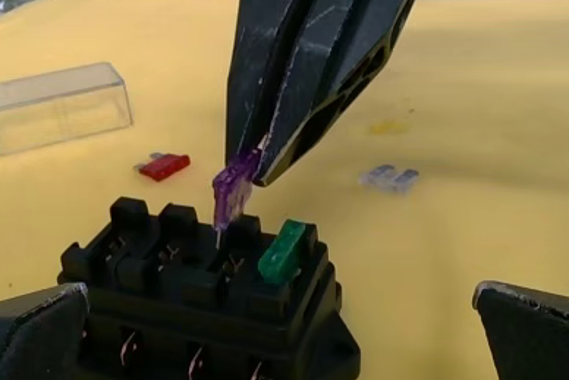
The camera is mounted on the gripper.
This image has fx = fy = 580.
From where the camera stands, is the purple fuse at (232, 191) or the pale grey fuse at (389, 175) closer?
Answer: the purple fuse
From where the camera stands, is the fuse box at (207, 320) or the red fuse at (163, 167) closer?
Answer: the fuse box
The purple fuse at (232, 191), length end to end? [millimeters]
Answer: 19 mm
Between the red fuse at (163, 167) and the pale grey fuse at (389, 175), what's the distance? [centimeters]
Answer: 9.1 cm
